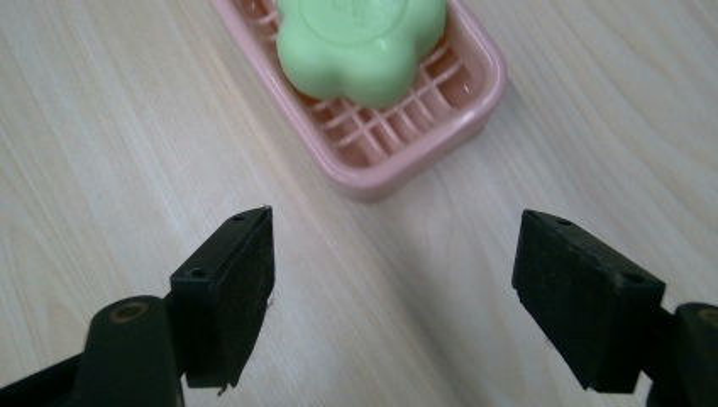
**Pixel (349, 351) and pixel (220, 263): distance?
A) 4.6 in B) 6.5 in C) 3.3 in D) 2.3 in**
A

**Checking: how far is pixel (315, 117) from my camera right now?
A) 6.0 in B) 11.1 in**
A

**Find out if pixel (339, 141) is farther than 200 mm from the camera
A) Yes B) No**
B

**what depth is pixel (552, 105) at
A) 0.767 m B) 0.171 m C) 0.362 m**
B

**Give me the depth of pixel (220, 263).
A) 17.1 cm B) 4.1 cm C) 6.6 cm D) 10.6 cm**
C

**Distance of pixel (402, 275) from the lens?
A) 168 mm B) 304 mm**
A

